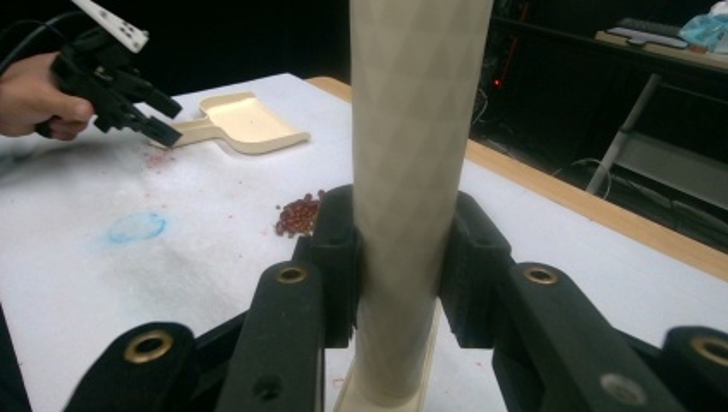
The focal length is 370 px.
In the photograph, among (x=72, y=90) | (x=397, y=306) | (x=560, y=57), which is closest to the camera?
(x=397, y=306)

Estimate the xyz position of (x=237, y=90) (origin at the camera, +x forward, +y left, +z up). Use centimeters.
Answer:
(65.2, 22.0, 20.2)

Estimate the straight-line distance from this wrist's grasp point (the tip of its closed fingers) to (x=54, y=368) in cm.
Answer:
27.0

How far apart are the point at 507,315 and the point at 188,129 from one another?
1.650ft

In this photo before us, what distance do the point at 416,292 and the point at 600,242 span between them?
39.7 cm

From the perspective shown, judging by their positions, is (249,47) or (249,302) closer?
(249,302)

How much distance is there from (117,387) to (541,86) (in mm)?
2062

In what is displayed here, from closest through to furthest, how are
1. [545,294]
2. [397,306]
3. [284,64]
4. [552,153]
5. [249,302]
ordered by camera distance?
[545,294], [397,306], [249,302], [284,64], [552,153]

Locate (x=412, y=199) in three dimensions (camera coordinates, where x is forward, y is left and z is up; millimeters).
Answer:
(76, -10, 1)

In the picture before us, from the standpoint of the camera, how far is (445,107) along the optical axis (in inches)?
2.64

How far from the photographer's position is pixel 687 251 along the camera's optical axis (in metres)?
0.434

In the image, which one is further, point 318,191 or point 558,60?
point 558,60

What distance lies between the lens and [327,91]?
0.731 metres

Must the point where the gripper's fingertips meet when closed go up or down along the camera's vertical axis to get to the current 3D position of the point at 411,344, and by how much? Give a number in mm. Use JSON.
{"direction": "down", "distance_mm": 31}

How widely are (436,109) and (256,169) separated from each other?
416 mm

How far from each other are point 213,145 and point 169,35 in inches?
25.30

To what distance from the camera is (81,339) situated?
262 millimetres

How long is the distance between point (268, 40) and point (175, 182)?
0.885 meters

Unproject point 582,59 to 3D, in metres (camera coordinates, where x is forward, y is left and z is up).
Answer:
(1.590, -0.942, 0.629)

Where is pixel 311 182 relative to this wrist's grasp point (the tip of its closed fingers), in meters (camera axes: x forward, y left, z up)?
(0.334, 0.071, 0.034)

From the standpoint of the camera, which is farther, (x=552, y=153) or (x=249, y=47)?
(x=552, y=153)

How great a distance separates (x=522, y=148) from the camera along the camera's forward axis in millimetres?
1994

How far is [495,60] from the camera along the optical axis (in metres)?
1.956

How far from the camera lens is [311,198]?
0.420 metres

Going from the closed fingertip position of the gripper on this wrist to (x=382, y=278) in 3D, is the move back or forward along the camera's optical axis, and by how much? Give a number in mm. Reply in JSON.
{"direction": "back", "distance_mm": 24}

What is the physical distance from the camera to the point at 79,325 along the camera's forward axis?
0.271m

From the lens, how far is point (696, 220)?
1.651 m
